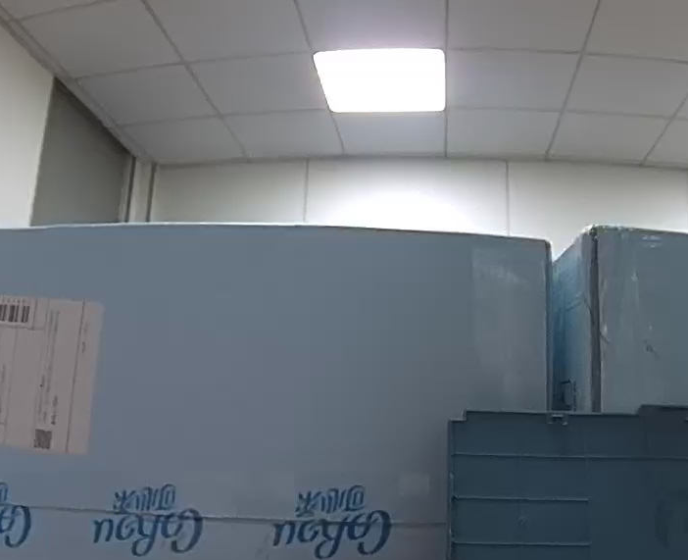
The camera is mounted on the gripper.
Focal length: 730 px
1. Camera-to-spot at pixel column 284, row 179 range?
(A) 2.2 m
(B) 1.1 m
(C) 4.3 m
C
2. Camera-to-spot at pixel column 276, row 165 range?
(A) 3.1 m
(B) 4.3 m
B
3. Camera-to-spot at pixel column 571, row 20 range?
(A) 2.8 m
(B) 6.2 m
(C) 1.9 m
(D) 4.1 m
A
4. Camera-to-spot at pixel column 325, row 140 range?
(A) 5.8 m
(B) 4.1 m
B
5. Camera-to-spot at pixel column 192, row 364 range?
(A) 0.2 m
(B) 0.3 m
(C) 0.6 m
B
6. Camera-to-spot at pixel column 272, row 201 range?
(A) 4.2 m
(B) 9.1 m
A
